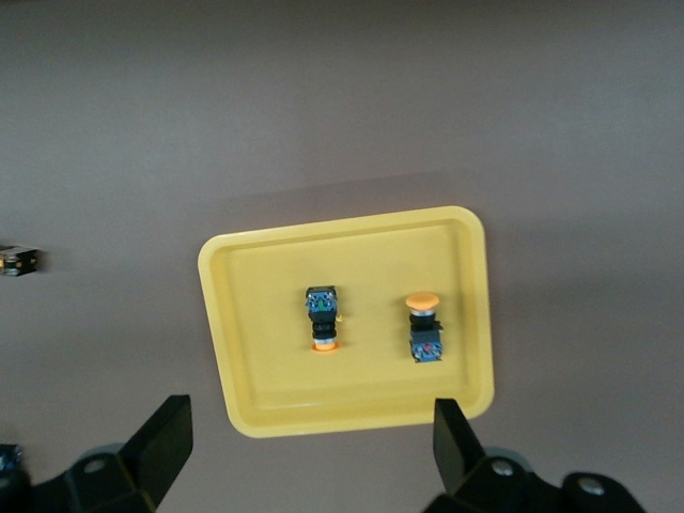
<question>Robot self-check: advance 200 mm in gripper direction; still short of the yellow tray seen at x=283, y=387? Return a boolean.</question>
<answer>True</answer>
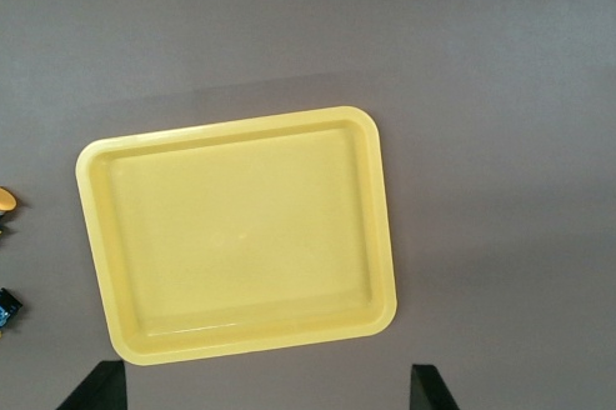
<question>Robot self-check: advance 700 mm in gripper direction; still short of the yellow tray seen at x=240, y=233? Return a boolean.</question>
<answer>False</answer>
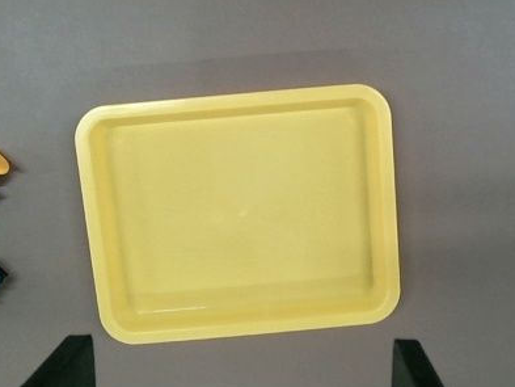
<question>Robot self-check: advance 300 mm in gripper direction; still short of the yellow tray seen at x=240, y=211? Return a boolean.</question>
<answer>True</answer>
